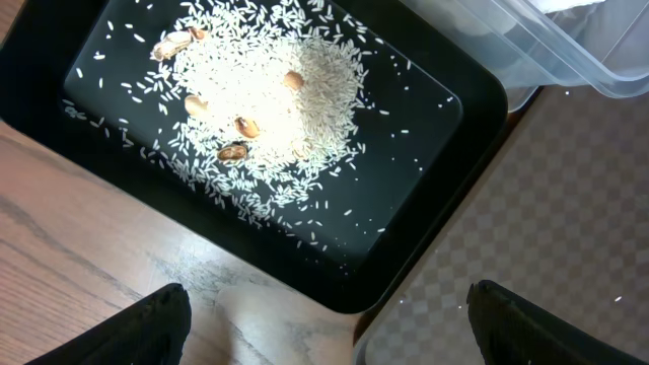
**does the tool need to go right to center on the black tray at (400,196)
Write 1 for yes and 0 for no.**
1

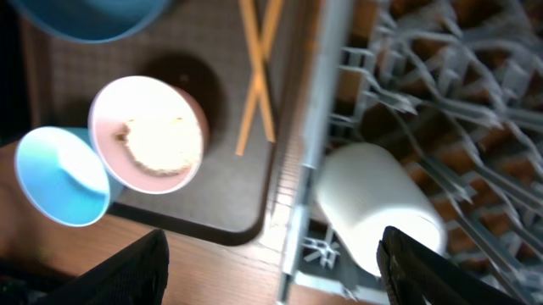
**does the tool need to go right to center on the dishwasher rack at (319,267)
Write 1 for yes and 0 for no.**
1

